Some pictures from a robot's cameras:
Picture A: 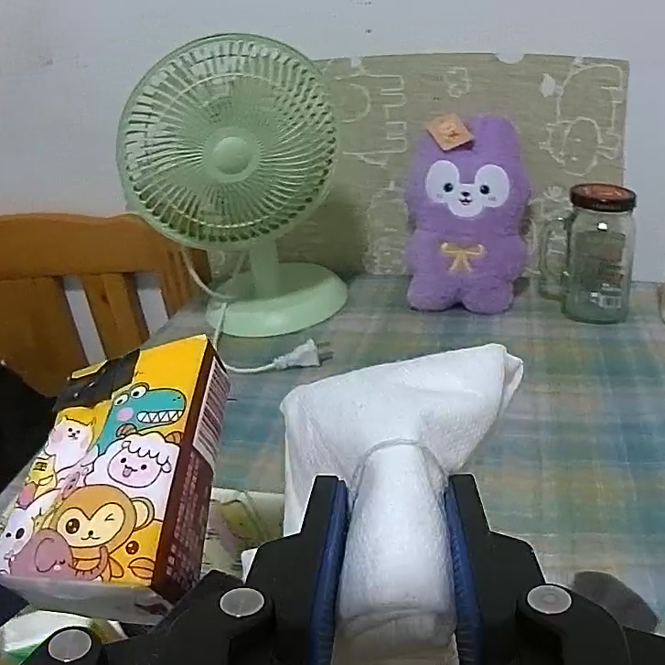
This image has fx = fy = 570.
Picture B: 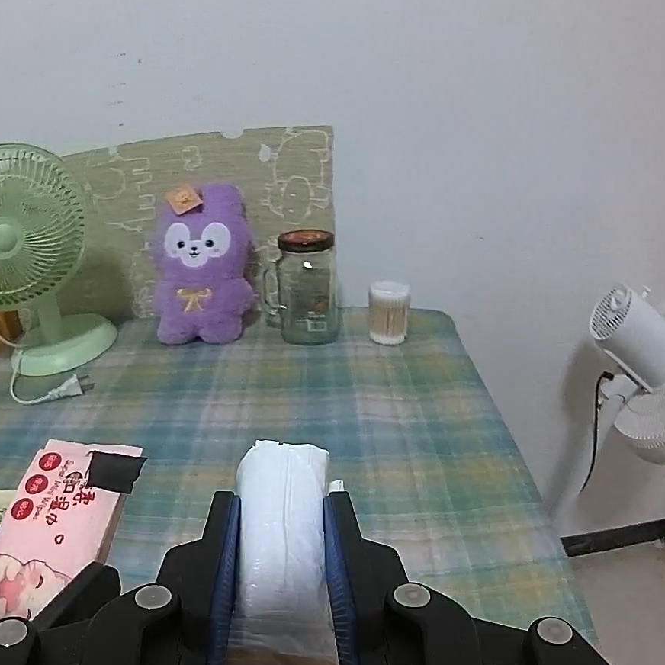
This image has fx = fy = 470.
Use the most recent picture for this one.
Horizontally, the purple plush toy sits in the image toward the left.
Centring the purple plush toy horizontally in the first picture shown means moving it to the left.
